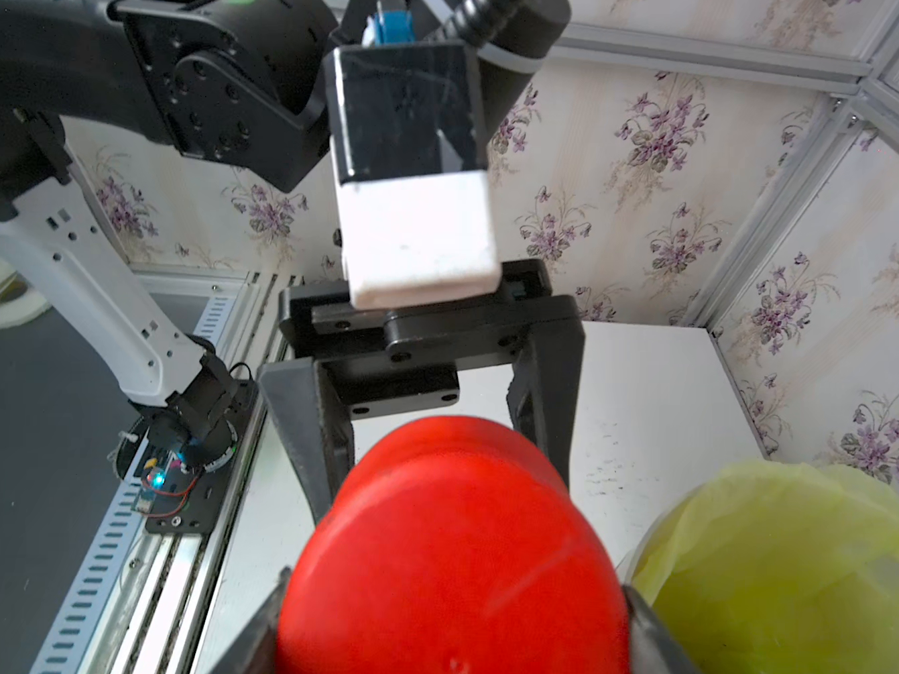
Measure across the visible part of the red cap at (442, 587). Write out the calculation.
Physical span ≈ 5.2 cm
Opposite edges: (289, 587), (619, 587)
Span in the image = 619 - 289 = 330 px
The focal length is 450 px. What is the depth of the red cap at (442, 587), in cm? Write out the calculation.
Distance = focal length * physical span / span in the image = 450 * 5.2 / 330 = 7.1 cm
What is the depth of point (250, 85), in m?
0.173
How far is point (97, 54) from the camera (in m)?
0.187
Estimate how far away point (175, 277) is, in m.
0.742
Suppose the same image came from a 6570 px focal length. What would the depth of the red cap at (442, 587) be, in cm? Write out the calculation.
Distance = focal length * physical span / span in the image = 6570 * 5.2 / 330 = 103.5 cm
